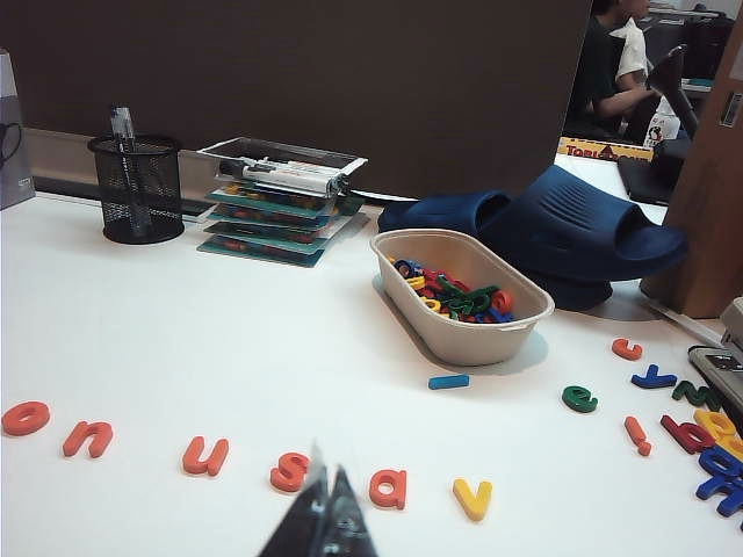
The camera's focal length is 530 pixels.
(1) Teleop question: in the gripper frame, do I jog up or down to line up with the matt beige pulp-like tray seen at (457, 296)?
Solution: Down.
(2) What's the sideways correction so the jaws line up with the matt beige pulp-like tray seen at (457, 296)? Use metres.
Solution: Right by 0.076 metres.
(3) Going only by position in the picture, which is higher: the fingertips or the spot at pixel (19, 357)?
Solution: The spot at pixel (19, 357).
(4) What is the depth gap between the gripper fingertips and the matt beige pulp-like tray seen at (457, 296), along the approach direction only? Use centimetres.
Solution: 34.5 centimetres.
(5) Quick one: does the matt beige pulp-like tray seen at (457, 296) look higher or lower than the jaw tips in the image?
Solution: Higher.
